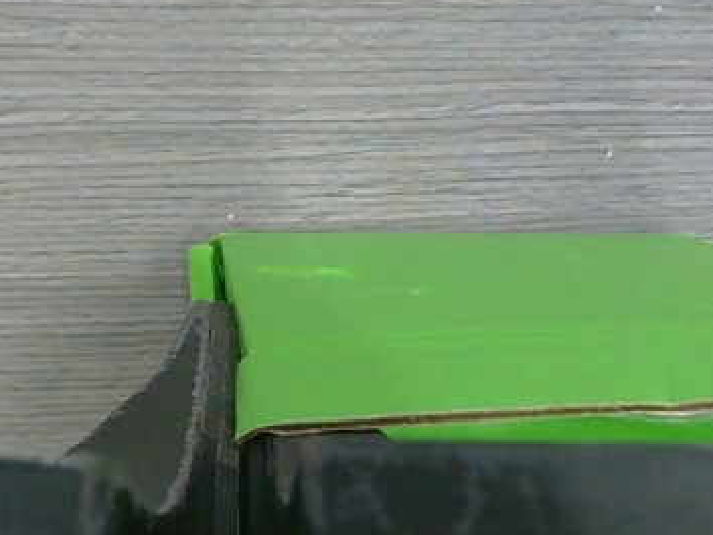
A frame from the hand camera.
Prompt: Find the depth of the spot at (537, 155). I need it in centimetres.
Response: 22.2

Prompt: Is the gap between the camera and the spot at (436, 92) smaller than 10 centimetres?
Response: No

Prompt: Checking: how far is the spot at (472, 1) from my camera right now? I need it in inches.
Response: 8.9

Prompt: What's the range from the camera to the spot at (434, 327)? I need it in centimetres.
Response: 11.7

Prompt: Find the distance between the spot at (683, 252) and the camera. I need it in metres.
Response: 0.194

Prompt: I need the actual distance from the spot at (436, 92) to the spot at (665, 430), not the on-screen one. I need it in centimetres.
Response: 10.3

